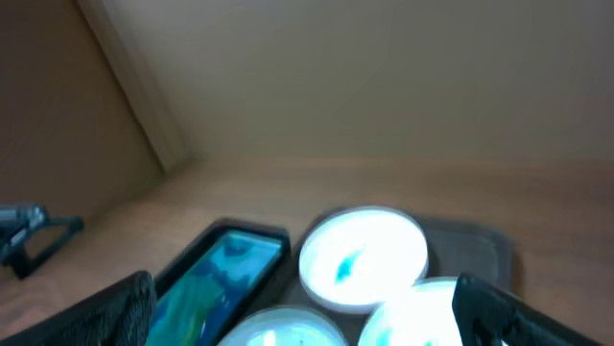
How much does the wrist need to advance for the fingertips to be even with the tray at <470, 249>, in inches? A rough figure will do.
11
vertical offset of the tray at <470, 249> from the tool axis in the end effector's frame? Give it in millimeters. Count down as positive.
+204
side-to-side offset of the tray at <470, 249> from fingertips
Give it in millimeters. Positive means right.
+229
